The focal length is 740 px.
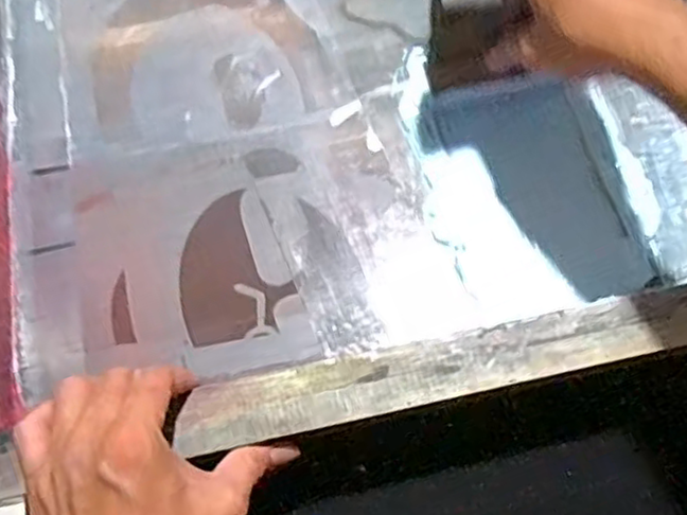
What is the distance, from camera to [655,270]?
1.550 ft

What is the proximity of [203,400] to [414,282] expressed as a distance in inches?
5.96

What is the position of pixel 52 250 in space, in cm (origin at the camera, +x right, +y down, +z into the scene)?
(-18.7, -0.4, 49.4)

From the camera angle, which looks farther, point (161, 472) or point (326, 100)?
point (326, 100)

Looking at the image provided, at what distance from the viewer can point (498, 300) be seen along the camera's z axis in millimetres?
468

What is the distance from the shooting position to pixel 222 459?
40.8cm

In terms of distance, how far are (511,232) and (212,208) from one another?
0.666 feet

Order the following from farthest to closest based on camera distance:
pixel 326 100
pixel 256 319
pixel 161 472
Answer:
pixel 326 100 > pixel 256 319 > pixel 161 472

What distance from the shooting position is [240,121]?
0.53 m

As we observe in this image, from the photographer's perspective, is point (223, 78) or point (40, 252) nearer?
point (40, 252)

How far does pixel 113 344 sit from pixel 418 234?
0.679ft

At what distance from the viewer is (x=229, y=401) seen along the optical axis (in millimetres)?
420

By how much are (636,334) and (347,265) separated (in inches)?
7.31

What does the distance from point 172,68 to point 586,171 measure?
1.011 ft

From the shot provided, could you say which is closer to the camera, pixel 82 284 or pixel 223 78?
pixel 82 284

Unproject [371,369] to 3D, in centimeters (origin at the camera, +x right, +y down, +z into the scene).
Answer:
(1.8, 6.5, 42.3)

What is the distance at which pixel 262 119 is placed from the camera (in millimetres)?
529

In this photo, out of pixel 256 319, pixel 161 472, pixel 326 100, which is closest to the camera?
pixel 161 472

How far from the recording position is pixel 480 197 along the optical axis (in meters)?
0.50

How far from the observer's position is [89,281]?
0.49 m

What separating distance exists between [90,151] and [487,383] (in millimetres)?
316

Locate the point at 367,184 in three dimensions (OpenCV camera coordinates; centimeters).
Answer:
(1.8, -5.0, 50.6)

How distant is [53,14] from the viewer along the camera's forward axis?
0.57 meters
